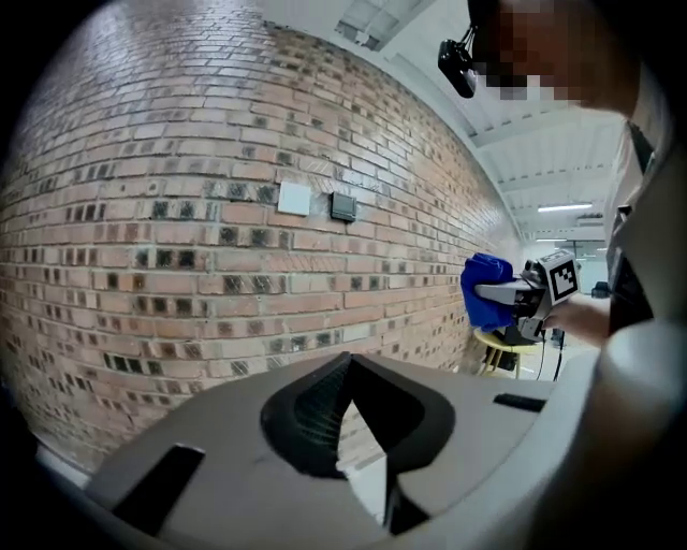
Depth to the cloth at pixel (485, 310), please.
22 cm
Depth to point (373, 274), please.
59 cm
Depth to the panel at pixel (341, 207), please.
49 cm
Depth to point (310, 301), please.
48 cm
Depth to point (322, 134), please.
45 cm
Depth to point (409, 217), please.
68 cm
